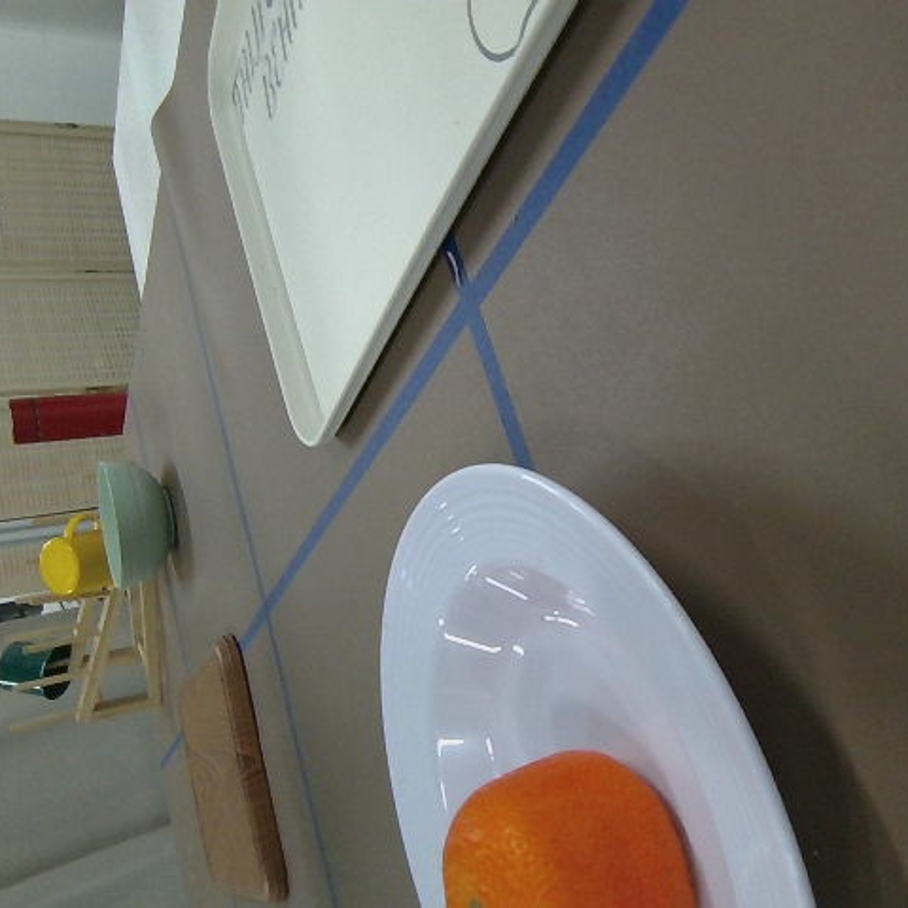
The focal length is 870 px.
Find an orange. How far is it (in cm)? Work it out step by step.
Position in the image: (572, 831)
Edge pixels: (451, 829), (678, 829)
Apparent size = 678 - 451 = 227 px
Physical size: about 6.2 cm
Distance = focal length * physical size / apparent size = 870 * 6.2 / 227 = 23.8 cm
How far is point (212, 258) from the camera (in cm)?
63.5
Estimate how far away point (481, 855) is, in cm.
22.8
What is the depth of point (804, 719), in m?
0.21
